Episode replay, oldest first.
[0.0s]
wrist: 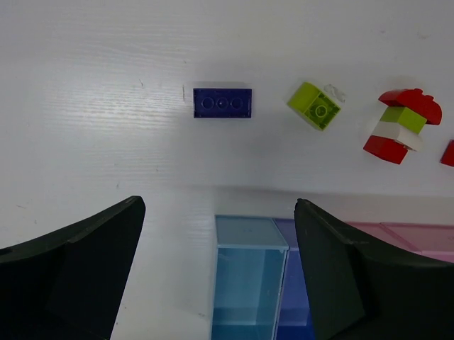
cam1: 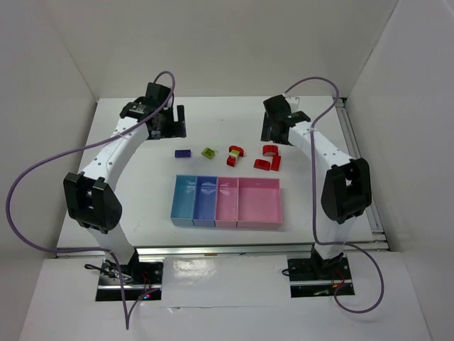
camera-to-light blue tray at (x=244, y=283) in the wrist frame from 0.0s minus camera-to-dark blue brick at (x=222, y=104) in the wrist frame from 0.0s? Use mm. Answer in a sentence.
It's 65 mm deeper.
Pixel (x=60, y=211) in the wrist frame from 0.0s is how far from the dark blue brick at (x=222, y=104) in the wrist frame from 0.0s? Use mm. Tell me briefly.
Roughly 231 mm.
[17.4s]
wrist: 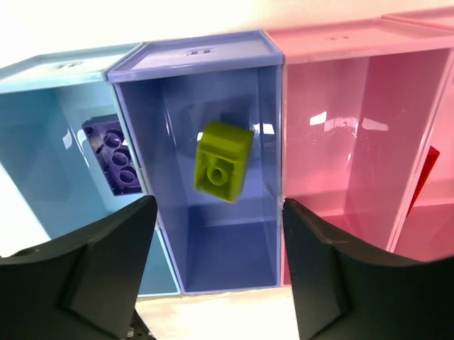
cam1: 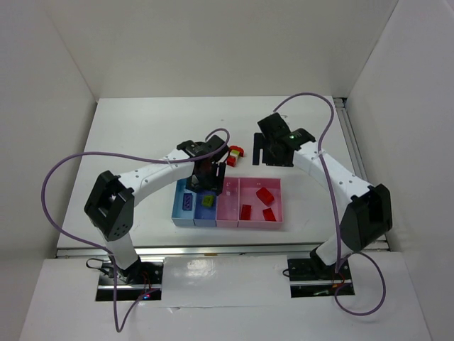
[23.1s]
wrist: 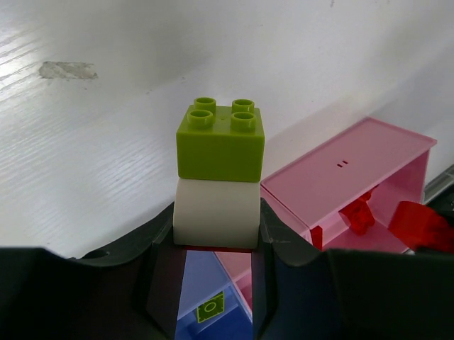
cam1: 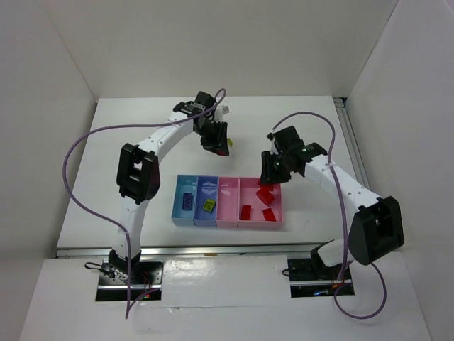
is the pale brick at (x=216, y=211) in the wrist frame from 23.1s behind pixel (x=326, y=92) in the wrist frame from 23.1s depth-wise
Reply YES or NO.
NO
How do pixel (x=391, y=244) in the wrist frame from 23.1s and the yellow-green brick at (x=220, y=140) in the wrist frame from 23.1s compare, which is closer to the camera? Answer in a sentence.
The yellow-green brick at (x=220, y=140) in the wrist frame from 23.1s is closest.
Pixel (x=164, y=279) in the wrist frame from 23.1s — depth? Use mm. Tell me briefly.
Around 89 mm.
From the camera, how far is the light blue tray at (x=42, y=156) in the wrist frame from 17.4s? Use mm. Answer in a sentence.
The light blue tray at (x=42, y=156) in the wrist frame from 17.4s sits about 176 mm away.
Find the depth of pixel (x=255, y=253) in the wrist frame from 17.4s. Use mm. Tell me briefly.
About 230 mm from the camera.
